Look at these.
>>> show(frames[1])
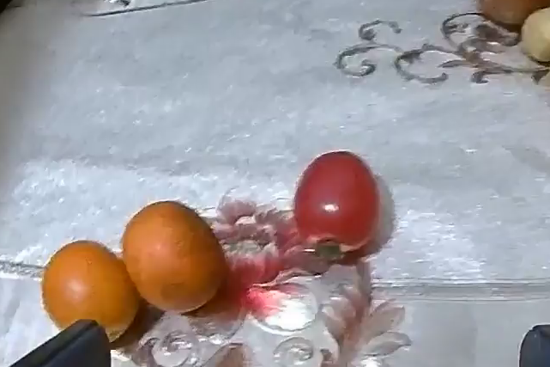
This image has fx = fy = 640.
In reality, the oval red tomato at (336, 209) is 1 inch wide.
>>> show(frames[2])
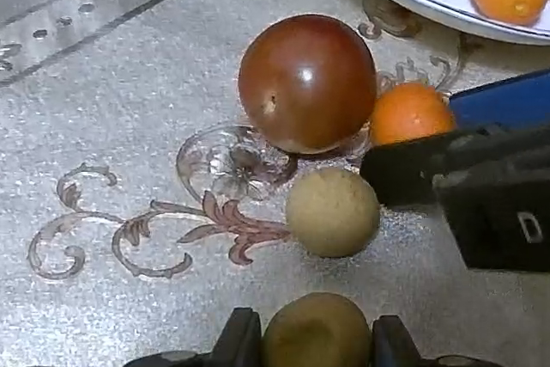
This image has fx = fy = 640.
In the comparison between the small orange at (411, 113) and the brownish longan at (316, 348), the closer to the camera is the brownish longan.
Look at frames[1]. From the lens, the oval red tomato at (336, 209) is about 8 inches away.
